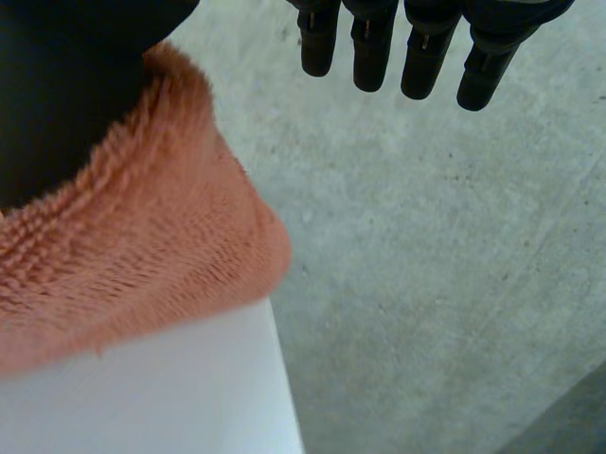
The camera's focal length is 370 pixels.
closest to lens, the spot at x=361, y=258 or the spot at x=258, y=81 - the spot at x=258, y=81
the spot at x=369, y=342 z distance from camera - 70cm
the spot at x=339, y=361 to the spot at x=584, y=412 dist - 68cm
the spot at x=339, y=361 depth value - 70cm
distance between the spot at x=405, y=135 and the spot at x=361, y=258 - 21cm
measured depth of the spot at x=415, y=237 - 62cm
the spot at x=584, y=412 depth - 91cm
depth of the spot at x=405, y=135 - 55cm
